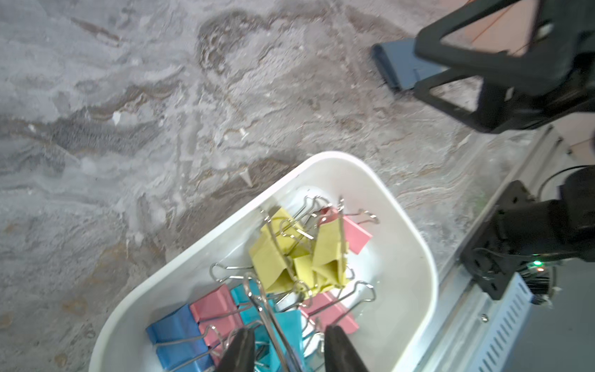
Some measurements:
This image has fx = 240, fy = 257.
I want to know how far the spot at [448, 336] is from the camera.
10.7 inches
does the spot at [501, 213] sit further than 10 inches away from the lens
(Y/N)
Y
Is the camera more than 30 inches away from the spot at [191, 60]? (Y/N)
N
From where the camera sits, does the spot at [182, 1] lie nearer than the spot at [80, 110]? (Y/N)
N
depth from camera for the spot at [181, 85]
9.9 inches
